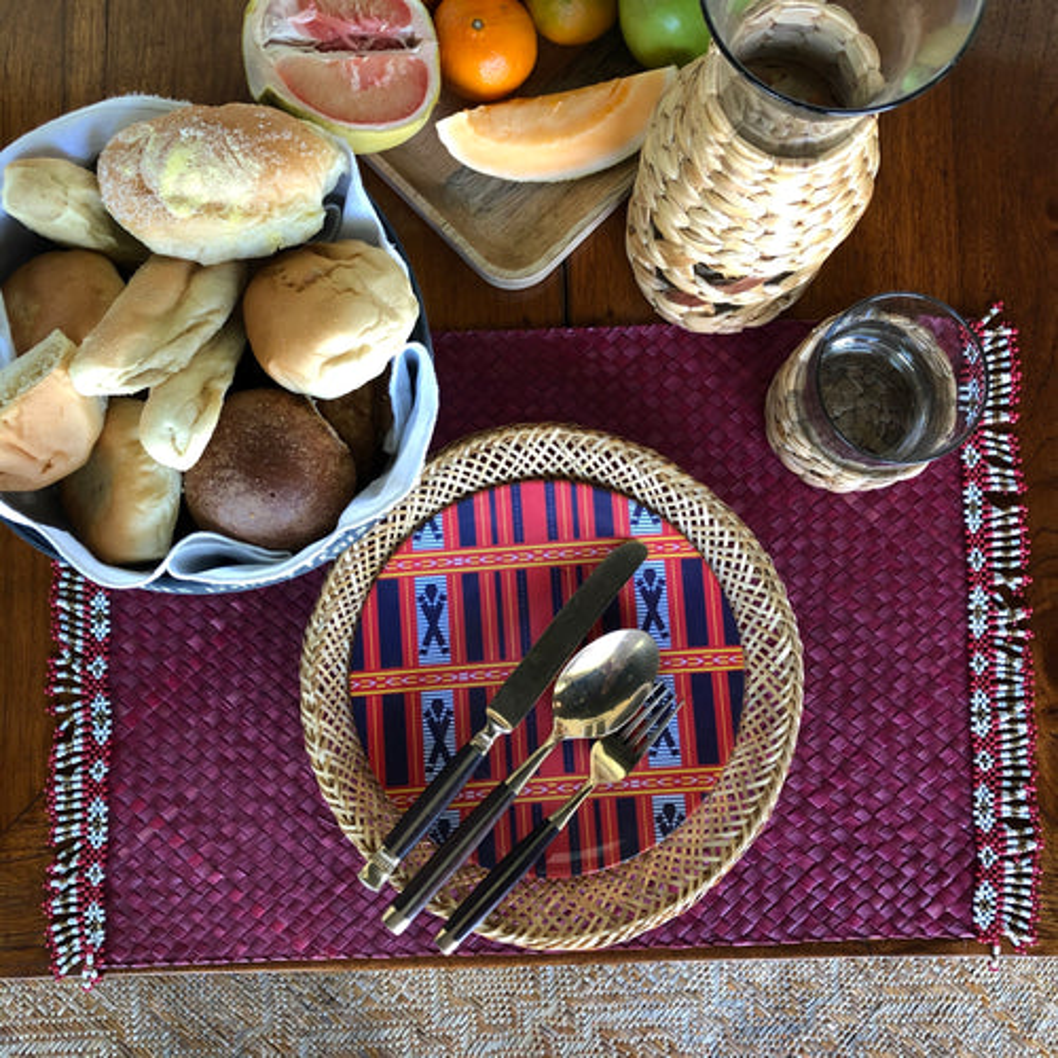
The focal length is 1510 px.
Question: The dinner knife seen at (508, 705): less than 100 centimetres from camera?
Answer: Yep

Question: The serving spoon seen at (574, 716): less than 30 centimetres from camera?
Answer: Nope

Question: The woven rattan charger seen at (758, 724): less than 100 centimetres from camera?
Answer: Yep

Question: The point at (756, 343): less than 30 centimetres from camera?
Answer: Nope

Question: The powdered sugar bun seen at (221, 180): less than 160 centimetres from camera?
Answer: Yep

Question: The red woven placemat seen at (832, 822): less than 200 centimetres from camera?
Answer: Yep

